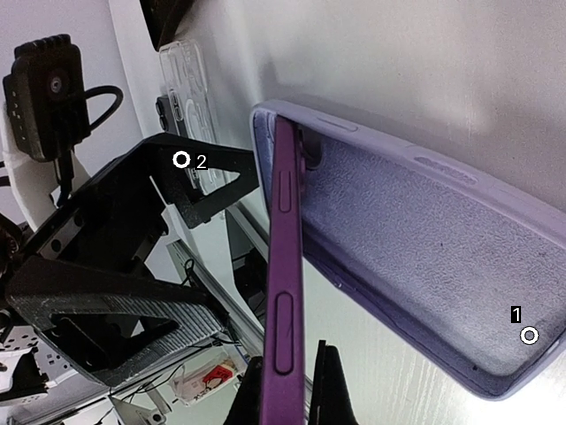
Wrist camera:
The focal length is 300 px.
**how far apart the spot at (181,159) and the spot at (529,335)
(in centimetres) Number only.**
18.7

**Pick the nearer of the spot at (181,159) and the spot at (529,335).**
spot at (529,335)

